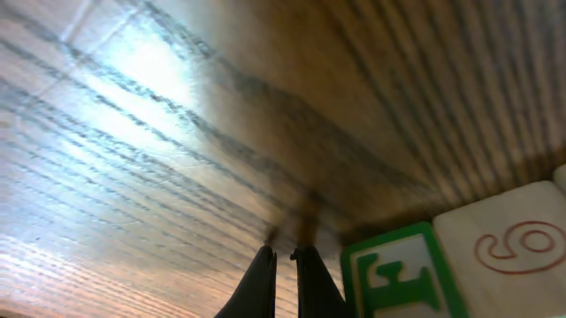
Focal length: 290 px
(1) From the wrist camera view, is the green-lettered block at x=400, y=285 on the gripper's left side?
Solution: Nope.
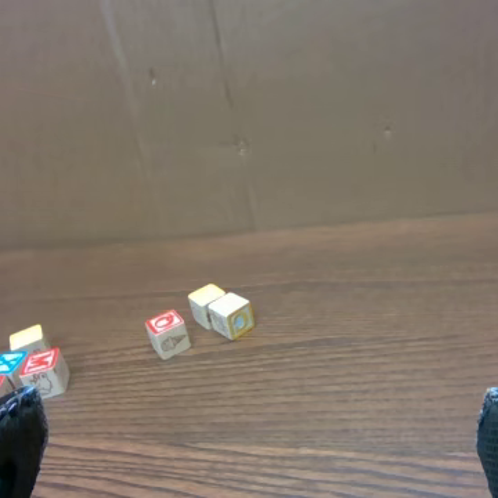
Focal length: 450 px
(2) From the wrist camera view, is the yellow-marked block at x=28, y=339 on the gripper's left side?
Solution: Yep.
